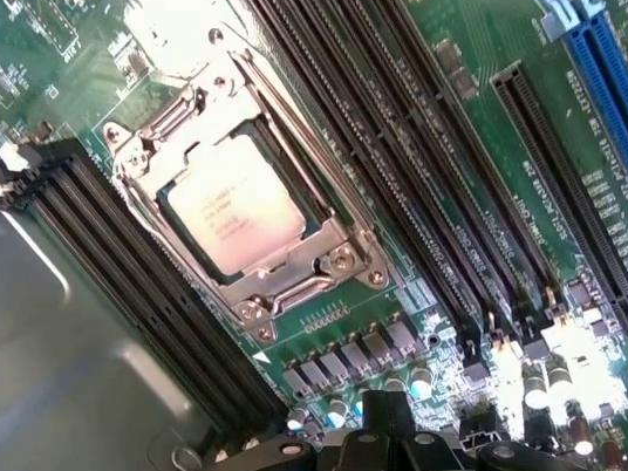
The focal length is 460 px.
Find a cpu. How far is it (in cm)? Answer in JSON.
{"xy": [232, 207], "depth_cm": 16.1}
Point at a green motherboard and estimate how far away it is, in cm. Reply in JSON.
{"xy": [468, 38], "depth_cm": 12.8}
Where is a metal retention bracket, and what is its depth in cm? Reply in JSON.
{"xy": [326, 267], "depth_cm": 16.9}
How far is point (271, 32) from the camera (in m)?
0.137
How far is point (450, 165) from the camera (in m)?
0.141
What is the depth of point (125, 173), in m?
0.170
